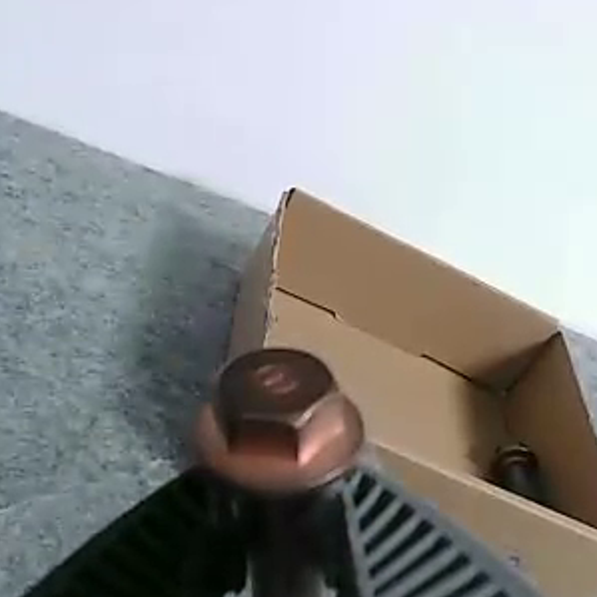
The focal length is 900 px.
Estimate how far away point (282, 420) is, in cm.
10.8
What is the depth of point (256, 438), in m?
0.110
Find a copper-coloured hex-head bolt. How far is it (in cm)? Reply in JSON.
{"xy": [278, 430], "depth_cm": 10.9}
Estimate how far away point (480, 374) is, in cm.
46.3
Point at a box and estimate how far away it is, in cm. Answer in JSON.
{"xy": [456, 372], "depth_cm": 46.4}
